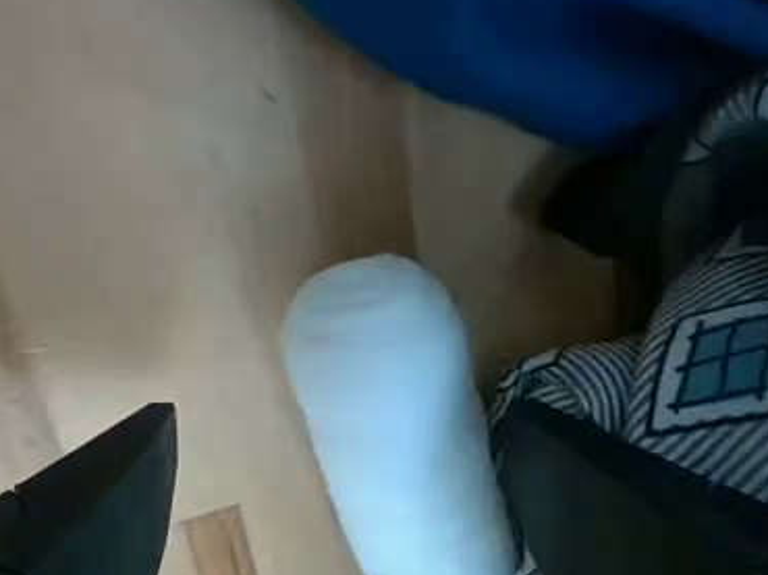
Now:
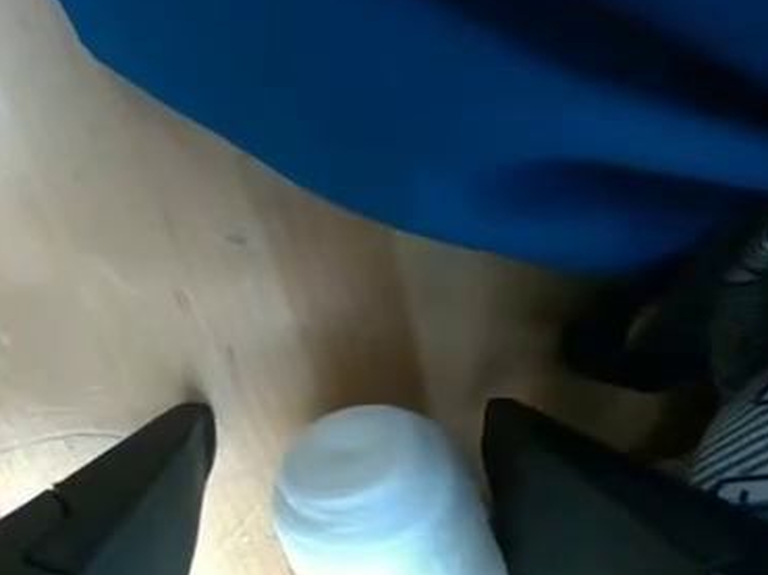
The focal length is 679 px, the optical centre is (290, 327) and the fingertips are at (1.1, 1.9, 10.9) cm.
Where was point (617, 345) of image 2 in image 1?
[592, 206]
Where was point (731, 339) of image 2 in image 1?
[679, 228]
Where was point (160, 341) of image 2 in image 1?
[189, 192]
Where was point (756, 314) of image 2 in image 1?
[703, 195]
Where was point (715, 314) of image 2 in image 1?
[670, 194]
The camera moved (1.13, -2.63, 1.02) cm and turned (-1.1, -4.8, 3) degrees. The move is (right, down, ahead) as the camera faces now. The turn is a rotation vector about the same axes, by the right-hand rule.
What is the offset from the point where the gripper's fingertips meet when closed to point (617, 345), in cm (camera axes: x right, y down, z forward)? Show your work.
Match in image 1: (592, 206)
Lens distortion: small
Without the rotation = (592, 206) rotated by (1.1, 4.8, -3) degrees = (657, 169)
Shift in y = 169 − 345 = -176 px
Pixels from centre = 169 − 327 = -158 px
Depth = (focal length × move down − pixels from centre × move ahead) / shift = (679 × (-2.63) − (-158) × 1.02) / (-176) = (-1785.77 − (-161.16)) / (-176) = -1624.61 / (-176) = 9.2 cm
Right of the camera = (x − centre x) × depth / focal length = (617 − 290) × 9.2 / 679 = 4.4 cm
Down from the camera = (y − centre y) × depth / focal length = (345 − 327) × 9.2 / 679 = 0.2 cm
From the fingertips = (right, down, depth) − fingertips = (4.4, 0.2, 9.2) − (1.1, 1.9, 10.9) = (3.3, -1.7, -1.7) cm
Between the fingers? no
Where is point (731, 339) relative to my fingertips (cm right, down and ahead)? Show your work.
Match in image 1: (679, 228)
Lens distortion: small
Without the rotation = (679, 228) rotated by (1.1, 4.8, -3) degrees = (753, 186)
Shift in y = 186 − 339 = -153 px
Pixels from centre = 186 − 327 = -141 px
Depth = (focal length × move down − pixels from centre × move ahead) / shift = (679 × (-2.63) − (-141) × 1.02) / (-153) = (-1785.77 − (-143.82)) / (-153) = -1641.95 / (-153) = 10.7 cm
Right of the camera = (x − centre x) × depth / focal length = (731 − 290) × 10.7 / 679 = 6.9 cm
Down from the camera = (y − centre y) × depth / focal length = (339 − 327) × 10.7 / 679 = 0.2 cm
From the fingertips = (right, down, depth) − fingertips = (6.9, 0.2, 10.7) − (1.1, 1.9, 10.9) = (5.8, -1.7, -0.2) cm
Between the fingers? no
